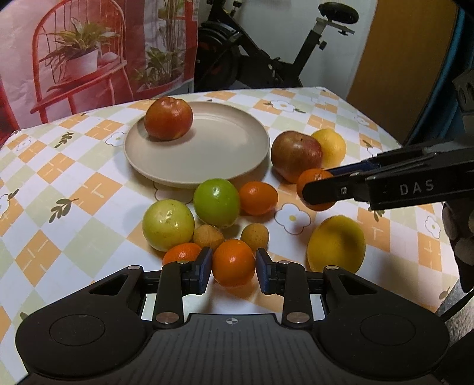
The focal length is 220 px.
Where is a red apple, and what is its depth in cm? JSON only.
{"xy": [168, 118], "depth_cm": 27.6}
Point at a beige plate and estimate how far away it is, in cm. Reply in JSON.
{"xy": [226, 142], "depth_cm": 31.8}
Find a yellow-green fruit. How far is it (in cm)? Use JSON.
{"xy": [255, 235], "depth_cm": 20.2}
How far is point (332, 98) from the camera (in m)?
0.527
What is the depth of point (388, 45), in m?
0.511
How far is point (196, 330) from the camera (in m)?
0.053
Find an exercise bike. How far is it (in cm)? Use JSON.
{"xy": [221, 64], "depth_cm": 118.4}
